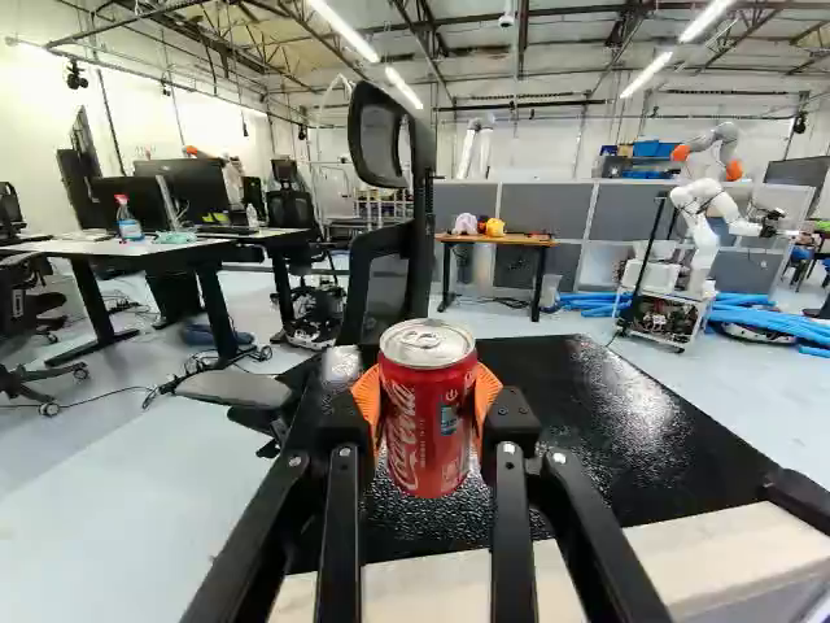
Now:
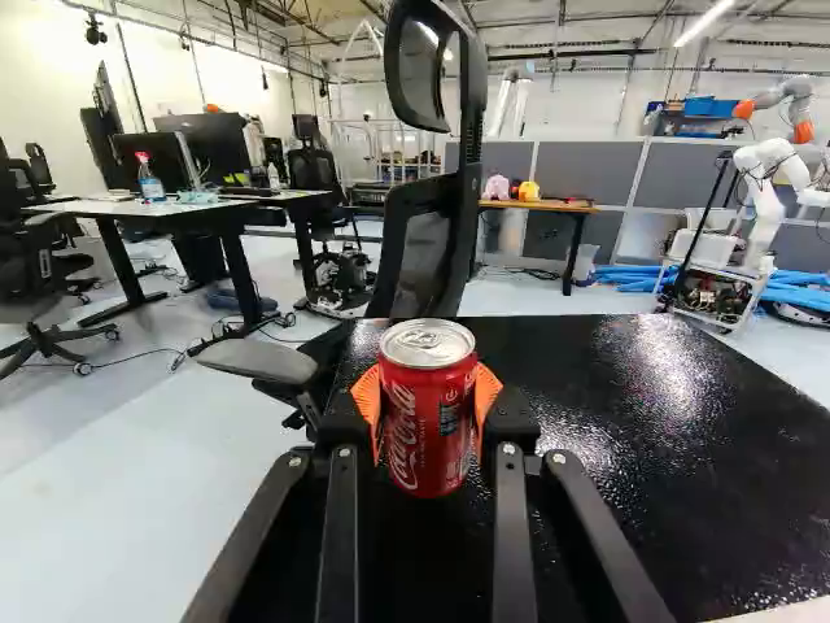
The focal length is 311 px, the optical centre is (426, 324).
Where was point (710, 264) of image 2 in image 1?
[659, 289]
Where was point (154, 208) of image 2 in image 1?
[132, 247]
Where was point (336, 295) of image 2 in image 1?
[313, 327]
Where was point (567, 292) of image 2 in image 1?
[535, 318]
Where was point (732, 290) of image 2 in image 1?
[680, 312]
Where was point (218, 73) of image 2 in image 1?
[198, 117]
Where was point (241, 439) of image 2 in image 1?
[215, 474]
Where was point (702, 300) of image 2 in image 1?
[655, 322]
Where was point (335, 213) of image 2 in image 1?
[312, 249]
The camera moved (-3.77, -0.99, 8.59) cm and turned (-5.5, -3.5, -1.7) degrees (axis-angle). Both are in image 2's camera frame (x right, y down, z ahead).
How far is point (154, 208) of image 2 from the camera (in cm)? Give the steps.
Same point in image 1: (132, 247)
Lens distortion: small
With the camera's turn undone = (132, 247) rotated by (5.5, 3.5, 1.7) degrees = (161, 211)
Disparity in x = 161 - 154 = 7 px, too small to triangulate
Depth by eye ≈ 150.4 cm
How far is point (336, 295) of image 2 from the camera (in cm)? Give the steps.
Same point in image 1: (313, 327)
Lens distortion: small
With the camera's turn undone = (313, 327) rotated by (5.5, 3.5, 1.7) degrees = (334, 294)
Disparity in x = 334 - 336 = -2 px, too small to triangulate
Depth by eye ≈ 220.9 cm
